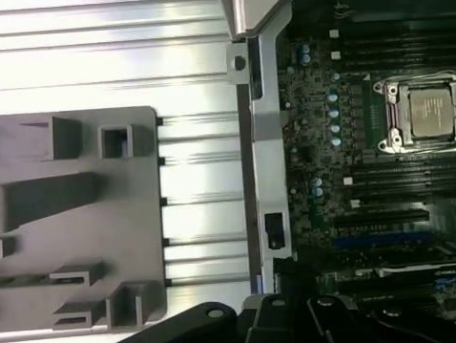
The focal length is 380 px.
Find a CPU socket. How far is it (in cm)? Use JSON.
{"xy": [428, 107], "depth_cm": 35.4}
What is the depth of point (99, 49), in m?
0.38
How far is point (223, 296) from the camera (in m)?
0.37
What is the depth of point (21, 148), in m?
0.36
